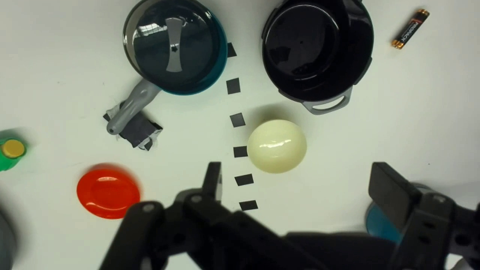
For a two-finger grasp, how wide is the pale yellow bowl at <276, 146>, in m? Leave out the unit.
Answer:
0.083
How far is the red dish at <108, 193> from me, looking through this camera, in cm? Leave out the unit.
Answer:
43.7
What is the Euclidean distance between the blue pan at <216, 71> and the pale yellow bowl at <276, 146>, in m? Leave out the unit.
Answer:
0.134
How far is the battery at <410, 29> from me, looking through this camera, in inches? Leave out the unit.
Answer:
13.2
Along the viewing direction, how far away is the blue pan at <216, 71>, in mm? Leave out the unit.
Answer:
349
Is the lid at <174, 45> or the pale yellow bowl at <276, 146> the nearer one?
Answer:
lid
